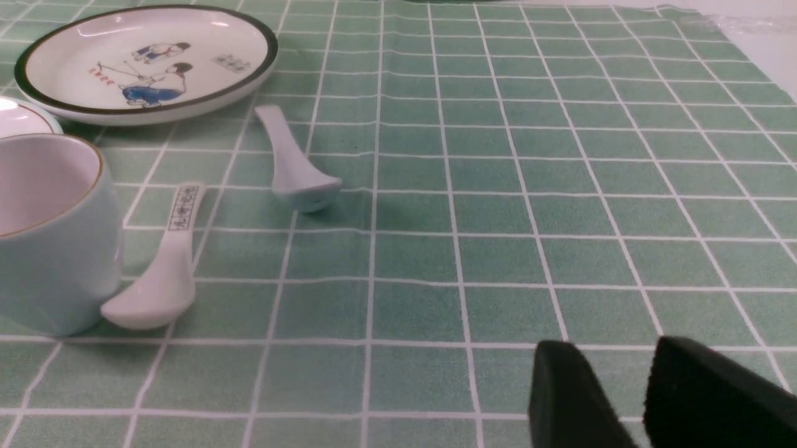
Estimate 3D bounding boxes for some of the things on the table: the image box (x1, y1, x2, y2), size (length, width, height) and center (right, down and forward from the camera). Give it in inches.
1. white ceramic spoon: [101, 182, 206, 330]; [4.4, 1.4, 0.9]; [-4.5, 0.6, 11.8] in

